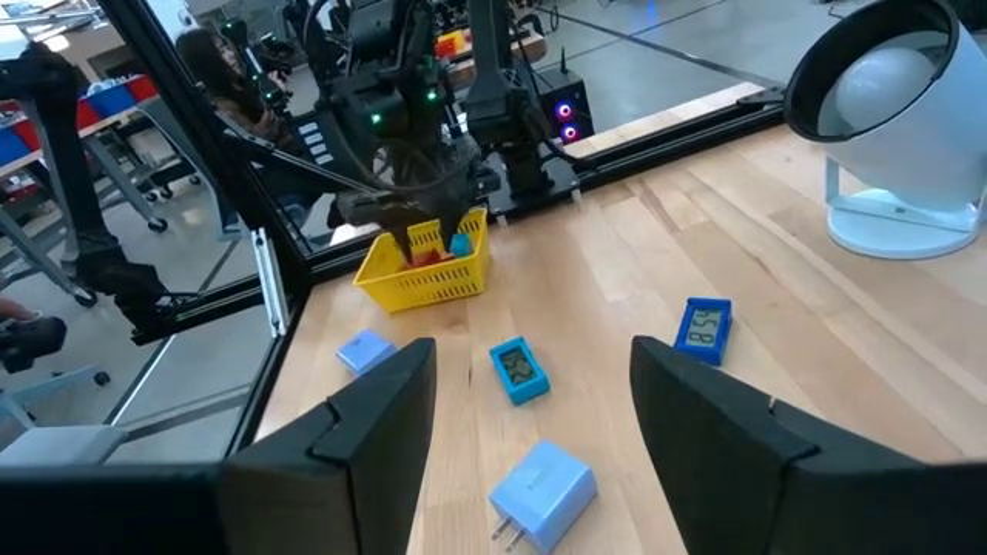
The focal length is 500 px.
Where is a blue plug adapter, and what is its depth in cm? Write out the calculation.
Pixel: (540, 500)
Opposite edges: (507, 477), (570, 527)
Apparent size = sqrt((570 - 507)^2 + (527 - 477)^2) = 80 px
True size ≈ 4.9 cm
Depth = focal length * true size / apparent size = 500 * 4.9 / 80 = 30.6 cm
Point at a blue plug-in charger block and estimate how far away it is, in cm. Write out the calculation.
Pixel: (364, 352)
Opposite edges: (347, 366), (383, 337)
Apparent size = sqrt((383 - 347)^2 + (366 - 337)^2) = 46 px
True size ≈ 4.5 cm
Depth = focal length * true size / apparent size = 500 * 4.5 / 46 = 48.9 cm
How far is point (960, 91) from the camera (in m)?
0.321
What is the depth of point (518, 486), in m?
0.323
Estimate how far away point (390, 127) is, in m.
0.450
